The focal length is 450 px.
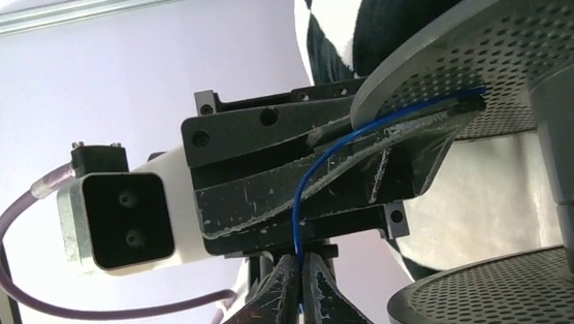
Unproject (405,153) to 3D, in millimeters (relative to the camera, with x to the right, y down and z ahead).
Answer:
(48, -3, 178)

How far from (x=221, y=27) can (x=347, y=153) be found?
838 mm

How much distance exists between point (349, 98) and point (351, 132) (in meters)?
0.013

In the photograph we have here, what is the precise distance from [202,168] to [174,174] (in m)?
0.033

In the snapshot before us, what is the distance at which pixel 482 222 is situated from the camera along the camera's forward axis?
0.271 metres

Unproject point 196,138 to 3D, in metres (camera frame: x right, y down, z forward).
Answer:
(-0.038, -0.010, 0.195)

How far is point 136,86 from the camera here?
3.116 ft

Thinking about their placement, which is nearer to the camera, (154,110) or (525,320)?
(525,320)

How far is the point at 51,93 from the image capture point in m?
0.960

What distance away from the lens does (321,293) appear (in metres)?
0.101

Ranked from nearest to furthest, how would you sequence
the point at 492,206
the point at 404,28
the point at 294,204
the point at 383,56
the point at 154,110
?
the point at 294,204, the point at 404,28, the point at 383,56, the point at 492,206, the point at 154,110

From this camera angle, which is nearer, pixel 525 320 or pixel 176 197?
pixel 525 320

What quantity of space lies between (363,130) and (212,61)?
83.5 cm

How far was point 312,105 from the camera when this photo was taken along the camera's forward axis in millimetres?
172

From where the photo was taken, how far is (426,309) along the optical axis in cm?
15.2

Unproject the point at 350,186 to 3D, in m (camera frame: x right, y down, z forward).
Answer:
(0.028, 0.011, 0.195)

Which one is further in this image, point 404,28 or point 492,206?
point 492,206

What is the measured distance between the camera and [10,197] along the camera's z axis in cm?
97.1

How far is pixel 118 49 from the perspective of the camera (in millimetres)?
950

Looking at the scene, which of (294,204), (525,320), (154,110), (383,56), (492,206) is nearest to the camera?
(525,320)

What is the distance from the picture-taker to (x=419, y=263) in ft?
1.077

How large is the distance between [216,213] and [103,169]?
2.20 inches

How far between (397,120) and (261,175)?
0.063 metres
